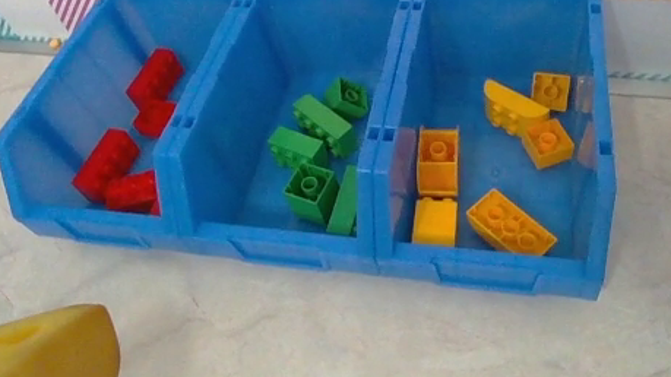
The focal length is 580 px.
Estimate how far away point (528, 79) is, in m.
0.546
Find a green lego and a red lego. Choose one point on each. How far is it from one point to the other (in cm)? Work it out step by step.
Green lego: pixel (310, 192), depth ≈ 46.0 cm
Red lego: pixel (108, 162), depth ≈ 52.1 cm
Difference across the image ≈ 19.4 cm
Depth difference = 52.1 - 46.0 = 6.1 cm
Distance = sqrt(difference across the image^2 + depth difference^2) = sqrt(19.4^2 + 6.1^2) = 20.3 cm
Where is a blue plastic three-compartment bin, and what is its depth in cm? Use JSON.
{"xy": [265, 43], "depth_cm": 53.6}
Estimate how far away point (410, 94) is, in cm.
43.9
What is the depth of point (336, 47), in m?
0.561
